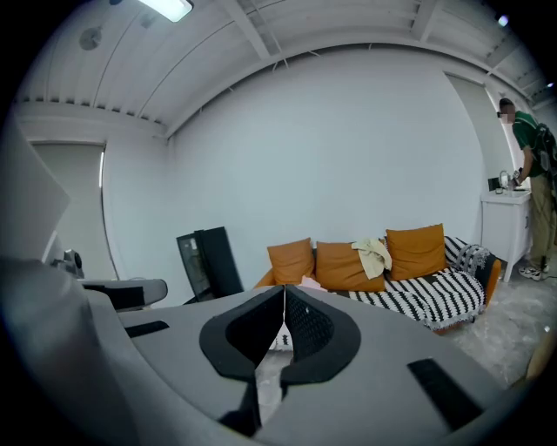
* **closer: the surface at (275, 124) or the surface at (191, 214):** the surface at (275, 124)
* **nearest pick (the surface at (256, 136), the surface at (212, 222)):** the surface at (256, 136)
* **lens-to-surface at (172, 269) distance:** 143 centimetres
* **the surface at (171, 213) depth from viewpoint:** 156 centimetres
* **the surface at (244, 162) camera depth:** 123 centimetres
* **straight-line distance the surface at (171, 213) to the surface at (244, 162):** 138 centimetres
